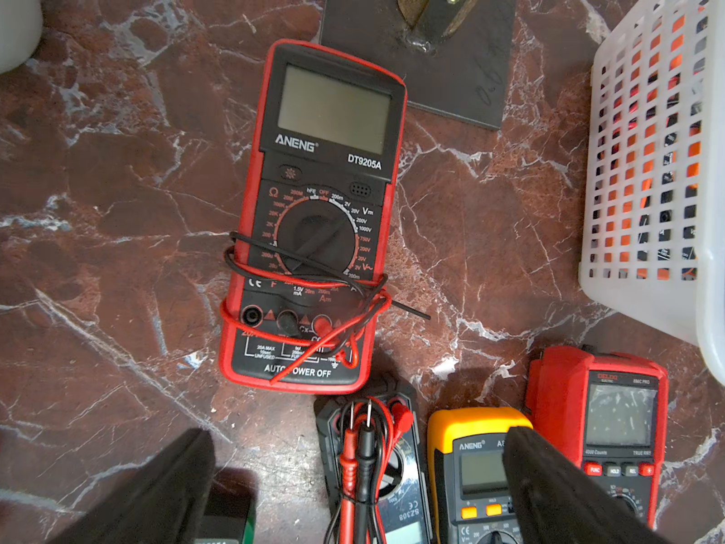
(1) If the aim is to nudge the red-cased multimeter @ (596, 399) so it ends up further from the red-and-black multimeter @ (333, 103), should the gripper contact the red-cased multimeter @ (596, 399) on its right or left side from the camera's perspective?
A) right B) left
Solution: B
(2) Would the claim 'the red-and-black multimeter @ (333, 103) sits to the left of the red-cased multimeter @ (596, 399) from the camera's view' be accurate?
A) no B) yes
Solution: B
